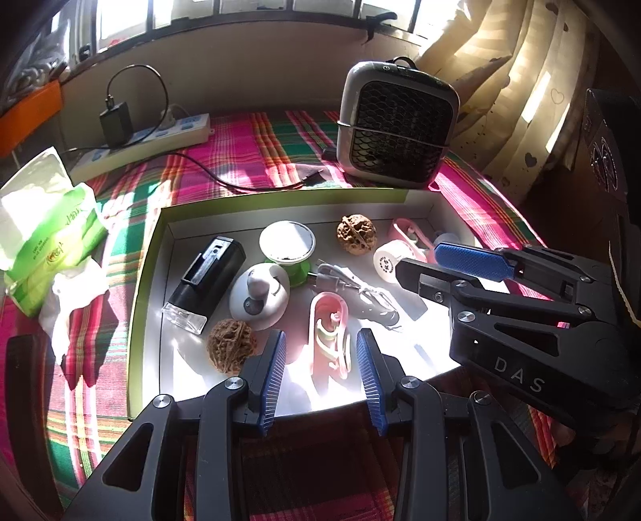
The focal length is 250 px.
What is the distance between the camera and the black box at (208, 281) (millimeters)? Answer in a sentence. From the lens, the black box at (208, 281) is about 137 mm away.
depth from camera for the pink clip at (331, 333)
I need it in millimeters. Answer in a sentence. In camera coordinates, the pink clip at (331, 333) has a depth of 135 mm.
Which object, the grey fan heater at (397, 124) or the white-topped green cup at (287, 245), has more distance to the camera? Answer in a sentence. Of the grey fan heater at (397, 124) and the white-topped green cup at (287, 245), the more remote from the camera is the grey fan heater.
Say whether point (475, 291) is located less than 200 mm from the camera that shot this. Yep
